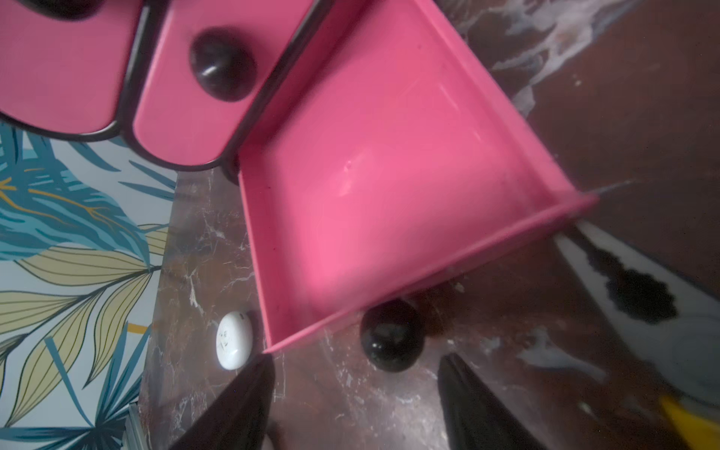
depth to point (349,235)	17 cm.
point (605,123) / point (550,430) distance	11 cm.
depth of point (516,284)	11 cm.
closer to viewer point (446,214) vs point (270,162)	Point (446,214).
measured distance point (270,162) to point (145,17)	12 cm.
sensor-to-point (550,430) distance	10 cm.
